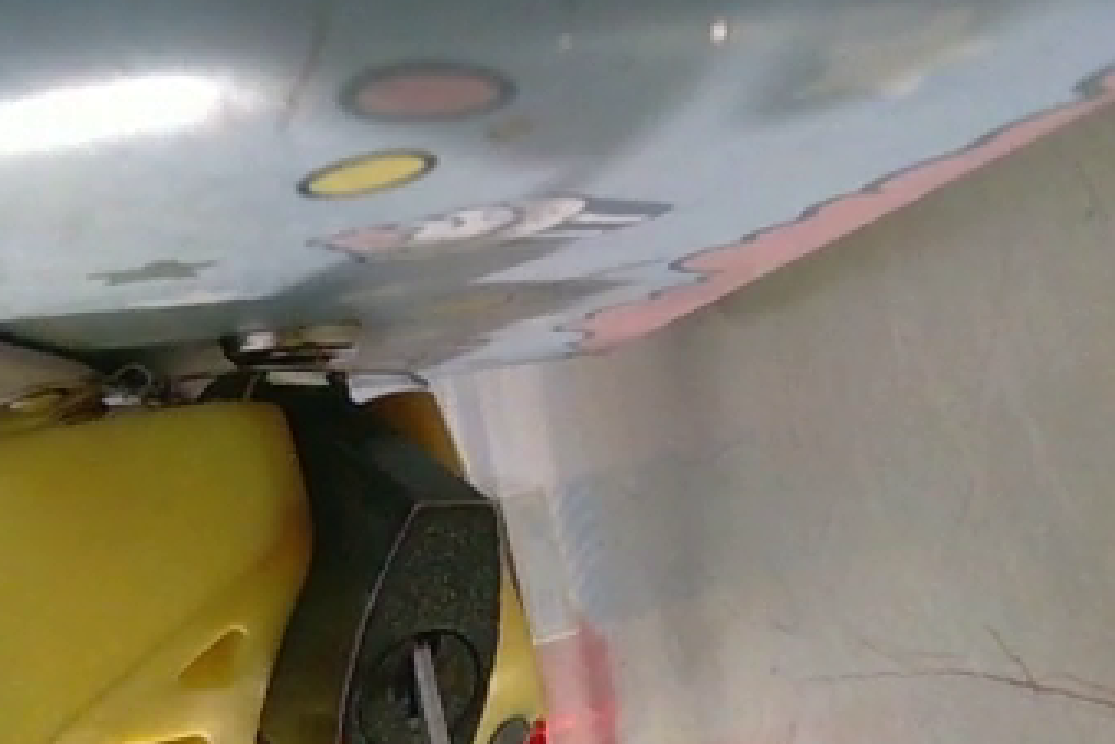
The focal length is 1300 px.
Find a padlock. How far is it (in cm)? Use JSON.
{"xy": [393, 597], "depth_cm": 9.9}
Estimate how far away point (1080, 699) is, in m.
0.102
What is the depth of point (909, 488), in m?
0.125
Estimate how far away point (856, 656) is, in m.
0.151
